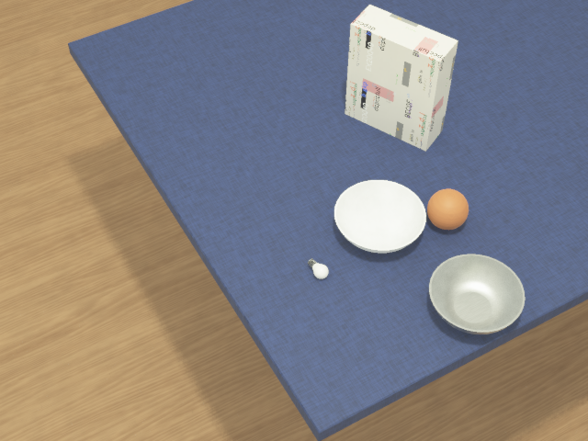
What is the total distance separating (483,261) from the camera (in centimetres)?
148.4

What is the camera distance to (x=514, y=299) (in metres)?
1.45

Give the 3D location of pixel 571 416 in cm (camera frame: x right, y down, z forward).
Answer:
(59.0, 41.8, 204.4)

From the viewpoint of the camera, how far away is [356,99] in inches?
66.83

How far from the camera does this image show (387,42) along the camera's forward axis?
5.124ft

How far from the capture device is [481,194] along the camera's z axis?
162.1 cm

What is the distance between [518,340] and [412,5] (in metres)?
0.79

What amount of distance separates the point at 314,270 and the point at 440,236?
223 mm

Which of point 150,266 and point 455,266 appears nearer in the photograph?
point 455,266

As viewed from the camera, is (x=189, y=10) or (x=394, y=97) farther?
(x=189, y=10)

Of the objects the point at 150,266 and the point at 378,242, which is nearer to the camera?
the point at 378,242

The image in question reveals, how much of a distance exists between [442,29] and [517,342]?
735 millimetres

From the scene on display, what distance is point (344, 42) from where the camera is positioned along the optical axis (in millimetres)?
1866

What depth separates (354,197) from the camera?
5.183 feet

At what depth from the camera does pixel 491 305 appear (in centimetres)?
147.2

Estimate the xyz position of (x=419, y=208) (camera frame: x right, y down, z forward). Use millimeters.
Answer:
(203, -20, 1553)

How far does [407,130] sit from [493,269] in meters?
0.32
